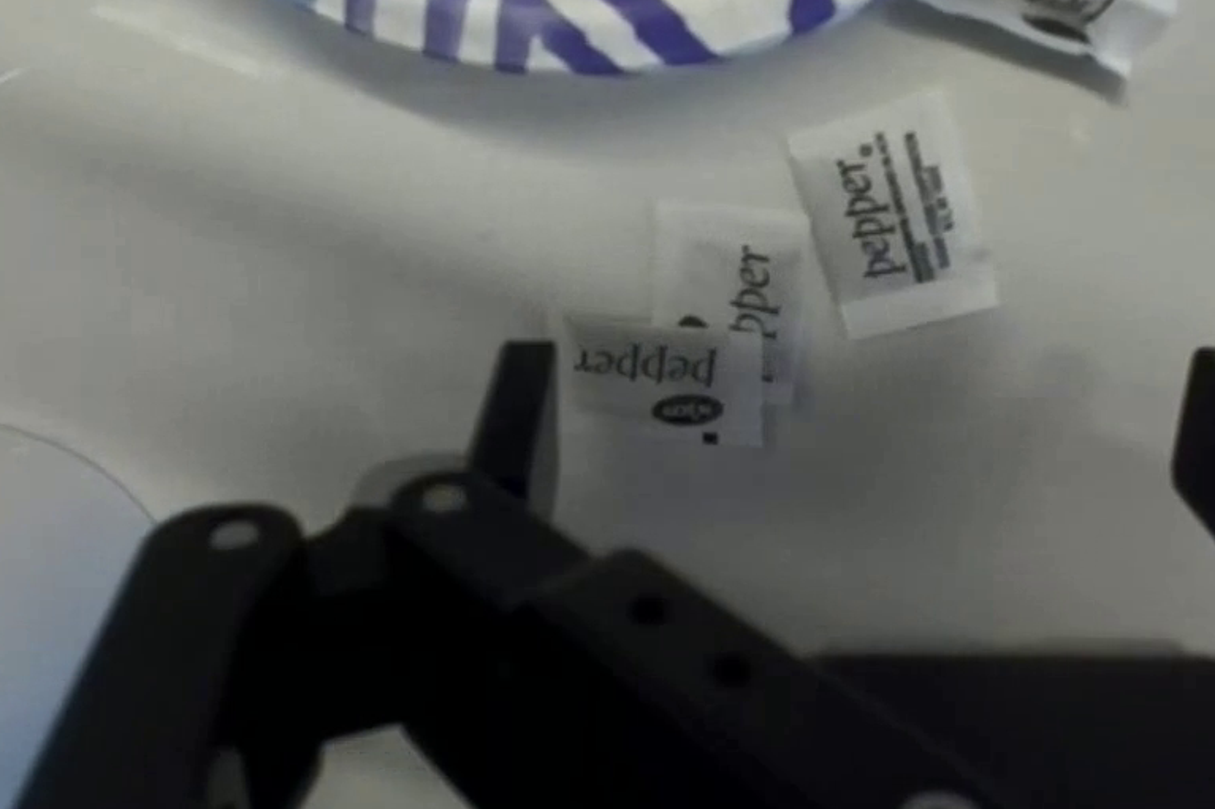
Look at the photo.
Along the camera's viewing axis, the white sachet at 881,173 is 18.5 centimetres out.
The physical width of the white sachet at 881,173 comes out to 2.6 centimetres.
